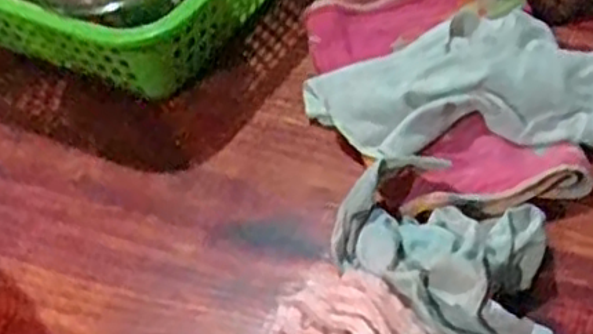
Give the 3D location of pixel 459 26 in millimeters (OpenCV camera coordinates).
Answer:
(118, -101, 628)

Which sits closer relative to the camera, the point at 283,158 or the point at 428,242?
the point at 428,242

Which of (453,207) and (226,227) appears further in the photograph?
(226,227)

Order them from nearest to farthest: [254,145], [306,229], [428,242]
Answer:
[428,242]
[306,229]
[254,145]

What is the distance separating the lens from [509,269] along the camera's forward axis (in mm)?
471

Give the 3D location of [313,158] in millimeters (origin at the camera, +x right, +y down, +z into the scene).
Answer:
(12, -6, 583)

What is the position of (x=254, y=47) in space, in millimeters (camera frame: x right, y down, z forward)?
(-30, -88, 670)

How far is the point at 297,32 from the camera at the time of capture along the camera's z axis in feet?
2.187

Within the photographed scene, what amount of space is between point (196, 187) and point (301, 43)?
0.148 metres

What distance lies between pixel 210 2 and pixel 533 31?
0.725 ft

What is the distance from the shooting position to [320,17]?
2.172 ft

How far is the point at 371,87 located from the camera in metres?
0.588

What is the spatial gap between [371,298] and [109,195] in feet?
0.684

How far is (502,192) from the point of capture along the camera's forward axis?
20.37 inches

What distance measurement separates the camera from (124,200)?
1.899ft

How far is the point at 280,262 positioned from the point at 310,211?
4.4cm

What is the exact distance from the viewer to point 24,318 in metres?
0.527

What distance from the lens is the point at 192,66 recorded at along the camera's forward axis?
0.628 m

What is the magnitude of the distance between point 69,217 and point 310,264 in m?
0.161

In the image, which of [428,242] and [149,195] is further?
[149,195]

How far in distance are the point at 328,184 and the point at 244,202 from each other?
0.177ft

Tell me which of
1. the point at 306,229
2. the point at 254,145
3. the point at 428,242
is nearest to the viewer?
the point at 428,242

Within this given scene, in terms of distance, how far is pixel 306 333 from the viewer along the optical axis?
18.31 inches
